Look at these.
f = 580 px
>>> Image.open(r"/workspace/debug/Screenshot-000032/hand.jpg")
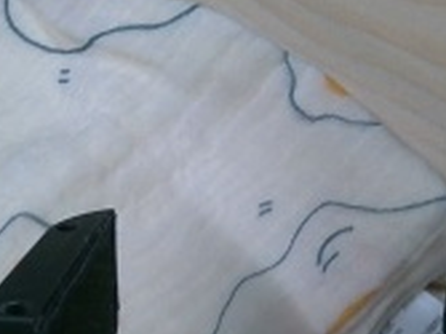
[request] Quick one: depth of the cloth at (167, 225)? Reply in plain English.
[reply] It's 5.5 inches away.
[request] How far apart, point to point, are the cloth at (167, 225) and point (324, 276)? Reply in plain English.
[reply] It's about 1.6 inches.
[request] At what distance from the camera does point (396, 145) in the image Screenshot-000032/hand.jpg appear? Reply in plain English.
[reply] The depth is 5.2 inches.
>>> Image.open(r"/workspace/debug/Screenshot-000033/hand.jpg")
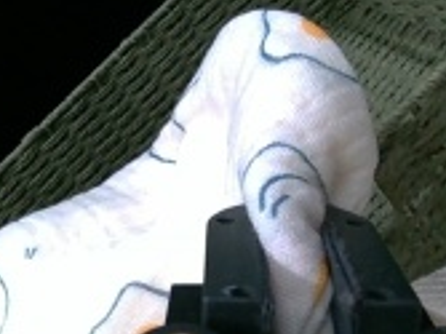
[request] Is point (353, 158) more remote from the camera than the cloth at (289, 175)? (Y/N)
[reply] Y.
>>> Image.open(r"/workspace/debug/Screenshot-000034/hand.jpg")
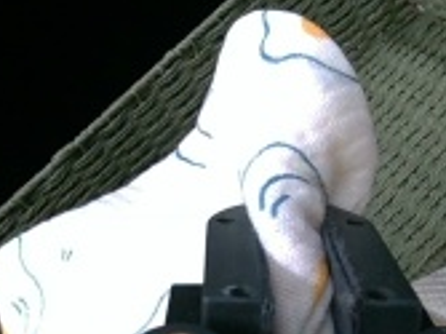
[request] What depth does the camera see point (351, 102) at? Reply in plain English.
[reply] It's about 5.0 inches away.
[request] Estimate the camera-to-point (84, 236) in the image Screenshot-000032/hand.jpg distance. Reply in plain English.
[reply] 3.3 inches.
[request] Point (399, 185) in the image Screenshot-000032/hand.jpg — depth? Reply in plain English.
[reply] Roughly 5.0 inches from the viewpoint.
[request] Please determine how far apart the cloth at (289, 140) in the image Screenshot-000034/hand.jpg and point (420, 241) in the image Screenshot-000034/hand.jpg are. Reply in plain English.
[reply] Straight line: 10.2 inches.
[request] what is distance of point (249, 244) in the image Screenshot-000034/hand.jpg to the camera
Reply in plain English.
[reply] About 3.5 inches.
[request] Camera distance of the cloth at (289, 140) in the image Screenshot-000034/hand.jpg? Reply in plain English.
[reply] Its depth is about 4.6 inches.
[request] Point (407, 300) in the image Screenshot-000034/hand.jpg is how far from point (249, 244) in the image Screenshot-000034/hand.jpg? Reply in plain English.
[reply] ~1.0 inches
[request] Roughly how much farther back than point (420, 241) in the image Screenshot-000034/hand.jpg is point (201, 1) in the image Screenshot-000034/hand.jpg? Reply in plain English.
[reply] About 28.6 inches further away.
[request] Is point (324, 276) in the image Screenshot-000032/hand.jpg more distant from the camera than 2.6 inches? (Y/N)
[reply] Y.
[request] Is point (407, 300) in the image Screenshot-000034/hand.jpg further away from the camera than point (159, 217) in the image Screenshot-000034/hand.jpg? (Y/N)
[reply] N.
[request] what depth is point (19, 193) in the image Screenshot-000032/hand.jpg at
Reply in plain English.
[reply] That's 5.6 inches.
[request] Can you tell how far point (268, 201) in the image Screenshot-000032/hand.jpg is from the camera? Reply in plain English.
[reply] I'd estimate 5.3 inches.
